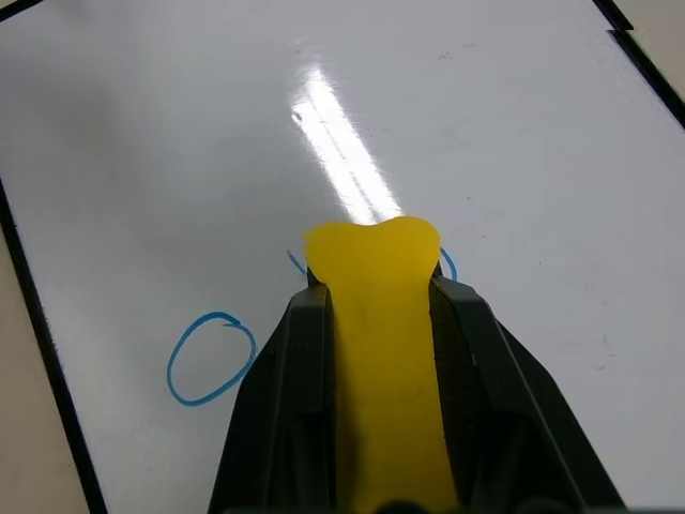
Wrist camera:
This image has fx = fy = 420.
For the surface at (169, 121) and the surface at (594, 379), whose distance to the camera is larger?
the surface at (169, 121)

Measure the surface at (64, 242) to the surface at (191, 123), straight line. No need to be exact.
around 6 cm

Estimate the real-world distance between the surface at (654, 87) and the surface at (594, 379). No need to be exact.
around 10 cm

